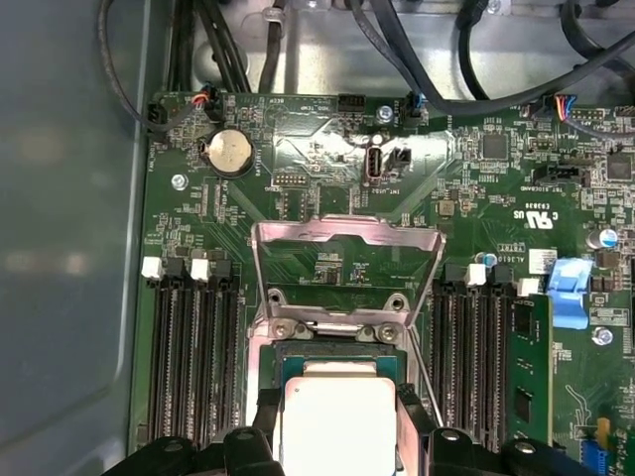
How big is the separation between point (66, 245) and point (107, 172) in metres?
0.037

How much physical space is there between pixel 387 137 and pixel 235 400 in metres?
0.137

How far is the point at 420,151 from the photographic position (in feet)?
0.600

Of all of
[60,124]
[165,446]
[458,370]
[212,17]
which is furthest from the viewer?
[212,17]

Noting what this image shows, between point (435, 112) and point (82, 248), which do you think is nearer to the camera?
point (82, 248)

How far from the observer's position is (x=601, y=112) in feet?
0.604

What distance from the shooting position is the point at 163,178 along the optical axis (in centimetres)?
18.3

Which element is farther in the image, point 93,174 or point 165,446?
point 93,174

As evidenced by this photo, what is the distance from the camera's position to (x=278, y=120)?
18.5cm

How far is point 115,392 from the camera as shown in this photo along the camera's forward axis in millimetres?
166

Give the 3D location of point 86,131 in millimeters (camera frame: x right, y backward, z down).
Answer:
(-83, -141, -40)

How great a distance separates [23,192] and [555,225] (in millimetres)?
206

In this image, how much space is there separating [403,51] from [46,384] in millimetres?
164

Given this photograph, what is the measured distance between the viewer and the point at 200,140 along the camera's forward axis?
0.604ft

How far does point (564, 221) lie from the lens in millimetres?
180

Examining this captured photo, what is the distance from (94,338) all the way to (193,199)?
0.071 metres

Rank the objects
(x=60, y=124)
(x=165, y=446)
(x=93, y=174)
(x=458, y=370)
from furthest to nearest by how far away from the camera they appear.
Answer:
(x=458, y=370)
(x=93, y=174)
(x=60, y=124)
(x=165, y=446)

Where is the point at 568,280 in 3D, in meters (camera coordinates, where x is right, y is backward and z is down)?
(0.112, -0.172, 0.017)

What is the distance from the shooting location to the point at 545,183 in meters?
0.181

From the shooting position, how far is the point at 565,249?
0.586 feet

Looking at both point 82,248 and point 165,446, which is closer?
point 165,446

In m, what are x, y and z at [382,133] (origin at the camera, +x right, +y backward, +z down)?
(0.031, -0.184, -0.051)

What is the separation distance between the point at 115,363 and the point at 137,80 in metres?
0.125
